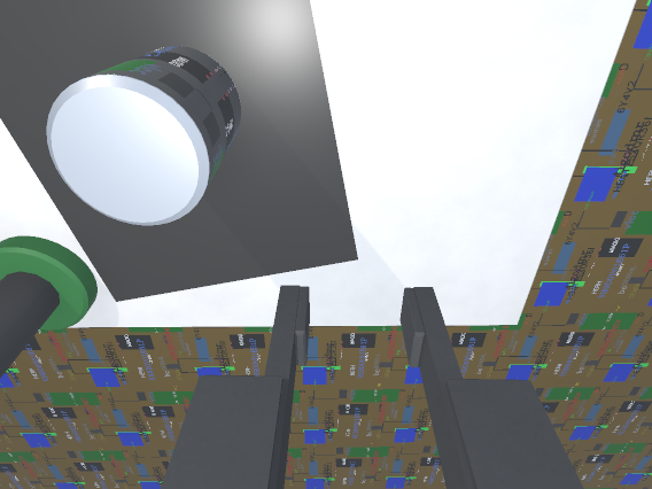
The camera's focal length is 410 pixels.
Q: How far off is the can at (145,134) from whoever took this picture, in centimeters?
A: roughly 18.5 cm
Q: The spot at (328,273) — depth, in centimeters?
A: roughly 36.5 cm
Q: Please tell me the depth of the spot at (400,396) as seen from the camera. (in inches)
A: roughly 62.8 in
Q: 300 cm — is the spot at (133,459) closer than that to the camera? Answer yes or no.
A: yes
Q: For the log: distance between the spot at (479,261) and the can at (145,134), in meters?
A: roughly 0.288 m
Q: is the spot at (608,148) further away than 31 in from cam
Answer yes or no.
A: yes
